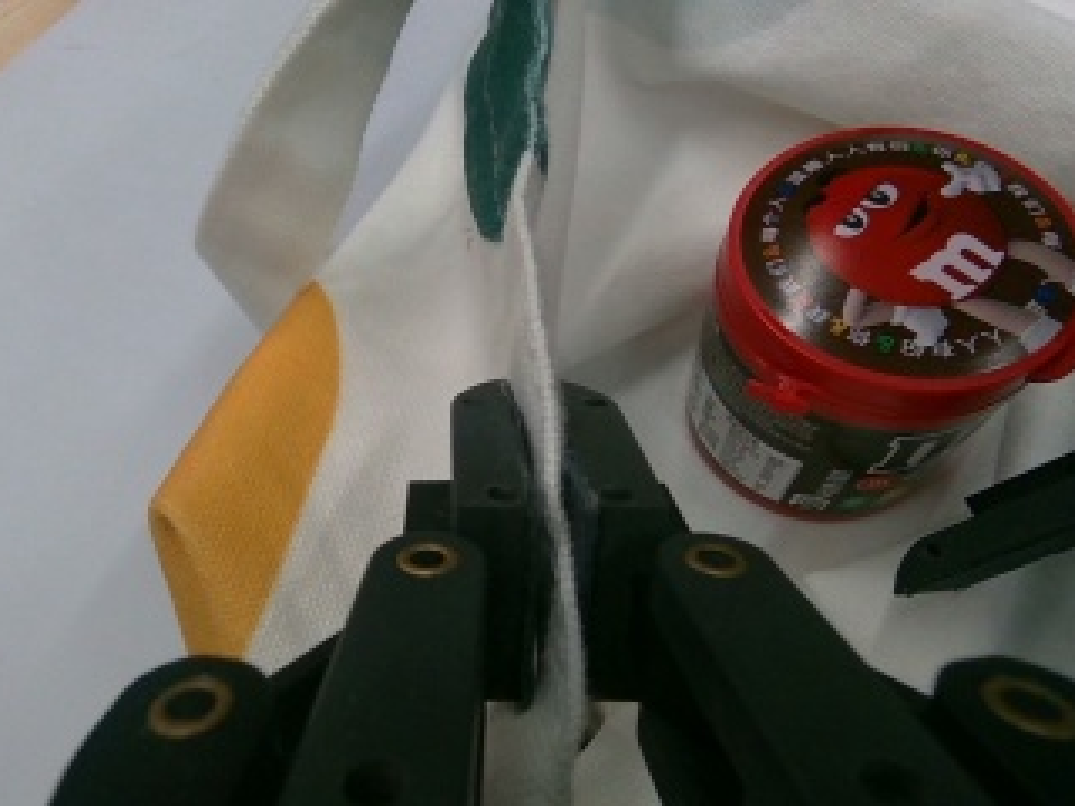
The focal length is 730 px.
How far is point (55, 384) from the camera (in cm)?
25.0
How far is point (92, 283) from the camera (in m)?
0.27
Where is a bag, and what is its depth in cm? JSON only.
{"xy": [599, 85], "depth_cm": 19.7}
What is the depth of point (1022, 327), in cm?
12.6
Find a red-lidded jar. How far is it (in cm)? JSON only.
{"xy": [905, 270], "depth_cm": 13.3}
